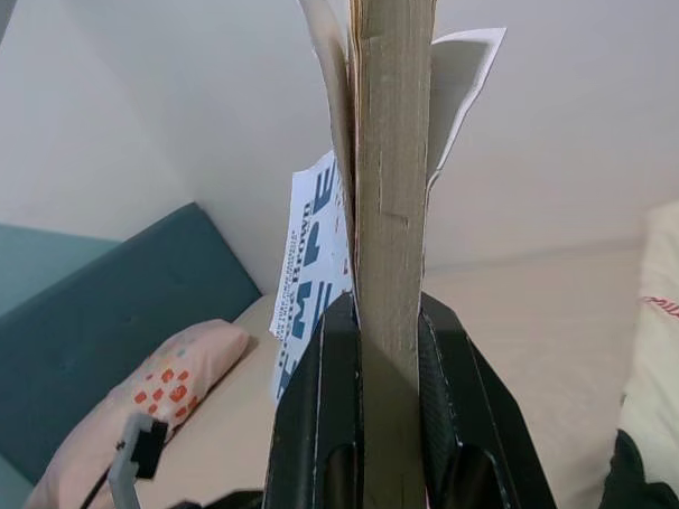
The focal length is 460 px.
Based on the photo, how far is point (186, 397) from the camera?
1.126m

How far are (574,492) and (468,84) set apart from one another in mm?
592

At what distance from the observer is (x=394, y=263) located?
0.085m

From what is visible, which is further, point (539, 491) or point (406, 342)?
point (406, 342)

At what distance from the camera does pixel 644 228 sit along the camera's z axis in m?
0.823

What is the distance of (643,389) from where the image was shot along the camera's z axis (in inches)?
21.69

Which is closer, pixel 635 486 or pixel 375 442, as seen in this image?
pixel 375 442

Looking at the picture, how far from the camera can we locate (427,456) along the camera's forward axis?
0.252 ft

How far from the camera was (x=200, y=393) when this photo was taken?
116.5cm

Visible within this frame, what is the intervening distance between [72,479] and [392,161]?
1.229 metres

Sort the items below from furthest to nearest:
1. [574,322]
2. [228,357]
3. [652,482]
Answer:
[228,357] > [574,322] > [652,482]

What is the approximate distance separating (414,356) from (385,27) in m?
0.062

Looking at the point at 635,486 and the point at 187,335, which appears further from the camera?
the point at 187,335

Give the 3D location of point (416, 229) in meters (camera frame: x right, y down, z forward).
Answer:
(0.015, -0.005, 0.085)

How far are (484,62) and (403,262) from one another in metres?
0.051

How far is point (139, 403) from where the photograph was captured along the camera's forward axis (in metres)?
1.096

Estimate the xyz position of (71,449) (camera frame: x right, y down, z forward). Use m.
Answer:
(-0.618, 0.449, 1.064)

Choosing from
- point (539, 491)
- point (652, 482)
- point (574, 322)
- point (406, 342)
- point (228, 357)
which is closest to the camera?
point (539, 491)

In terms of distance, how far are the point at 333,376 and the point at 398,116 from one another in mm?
49

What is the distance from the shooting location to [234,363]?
1271 millimetres

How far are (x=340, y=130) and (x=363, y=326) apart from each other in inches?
1.59

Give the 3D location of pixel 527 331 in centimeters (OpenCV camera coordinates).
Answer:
(35.6, 14.6, 85.6)

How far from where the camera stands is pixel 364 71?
85mm
